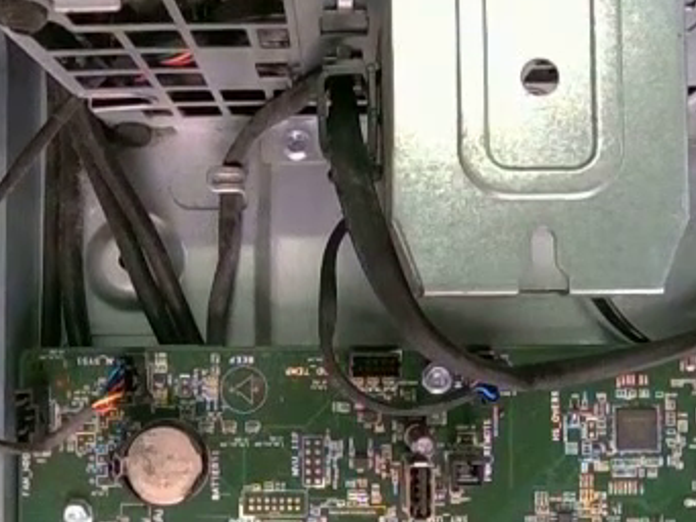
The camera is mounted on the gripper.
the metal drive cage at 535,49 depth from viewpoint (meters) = 0.134
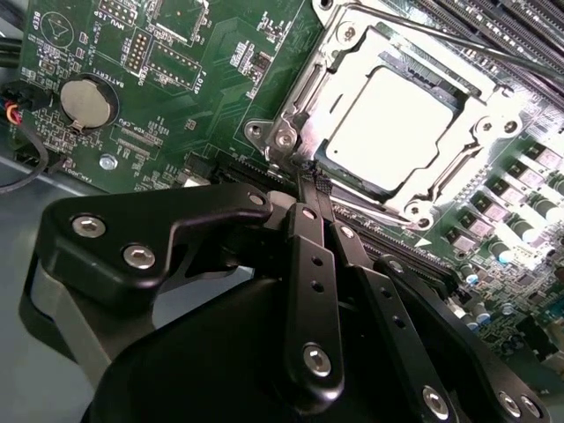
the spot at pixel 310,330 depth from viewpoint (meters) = 0.069
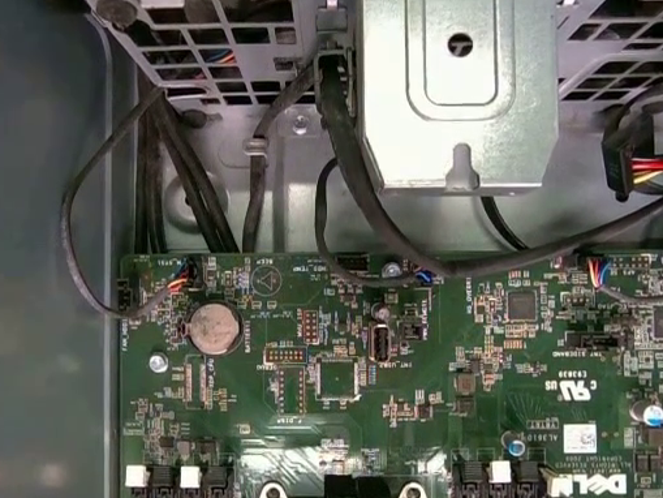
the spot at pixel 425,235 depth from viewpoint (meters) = 0.223
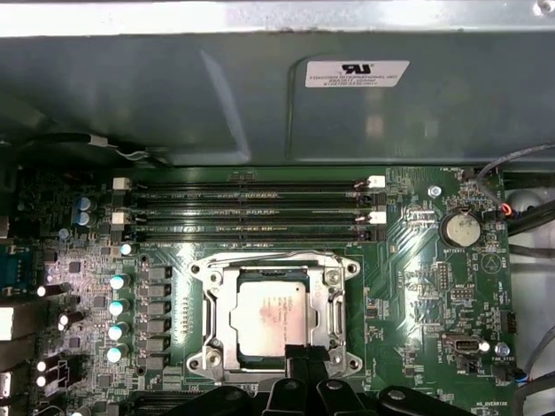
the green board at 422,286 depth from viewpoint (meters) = 0.209
